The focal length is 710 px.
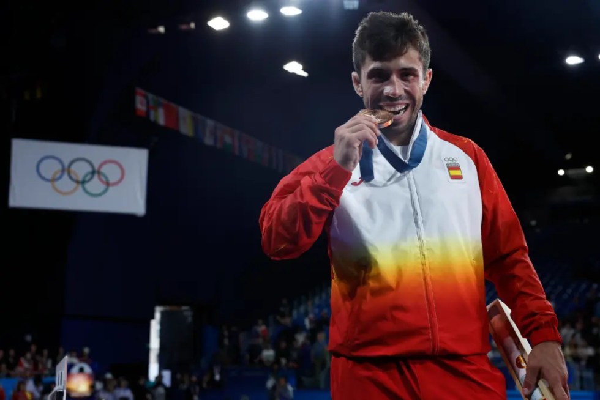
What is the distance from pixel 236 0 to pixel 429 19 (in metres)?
2.96

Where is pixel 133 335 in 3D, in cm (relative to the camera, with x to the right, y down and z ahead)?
(-383, 312, 1631)

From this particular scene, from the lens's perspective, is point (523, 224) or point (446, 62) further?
point (523, 224)

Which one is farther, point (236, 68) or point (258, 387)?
point (236, 68)

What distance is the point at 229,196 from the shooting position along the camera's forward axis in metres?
19.2

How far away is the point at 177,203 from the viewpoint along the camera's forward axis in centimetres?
1761

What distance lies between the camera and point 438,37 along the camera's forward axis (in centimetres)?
1115

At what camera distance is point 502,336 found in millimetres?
1861

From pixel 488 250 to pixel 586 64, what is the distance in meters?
12.0

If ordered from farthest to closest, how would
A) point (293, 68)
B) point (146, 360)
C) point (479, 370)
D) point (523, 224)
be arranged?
1. point (523, 224)
2. point (146, 360)
3. point (293, 68)
4. point (479, 370)

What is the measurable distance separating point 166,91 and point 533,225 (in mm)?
14216

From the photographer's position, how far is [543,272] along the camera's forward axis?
1745 centimetres

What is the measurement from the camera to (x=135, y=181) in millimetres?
10984

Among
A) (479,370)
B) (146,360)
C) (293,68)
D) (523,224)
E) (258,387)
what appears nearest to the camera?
(479,370)

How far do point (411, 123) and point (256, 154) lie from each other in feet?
49.9

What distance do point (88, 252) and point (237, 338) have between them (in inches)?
152

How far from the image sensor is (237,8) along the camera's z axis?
10031 millimetres

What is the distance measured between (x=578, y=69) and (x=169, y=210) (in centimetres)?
980

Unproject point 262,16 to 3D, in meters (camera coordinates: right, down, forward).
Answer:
(-0.54, -2.66, 10.29)

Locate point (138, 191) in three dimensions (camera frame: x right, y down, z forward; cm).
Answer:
(-249, -13, 1092)

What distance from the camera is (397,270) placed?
176 centimetres

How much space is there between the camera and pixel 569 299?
15.2 m
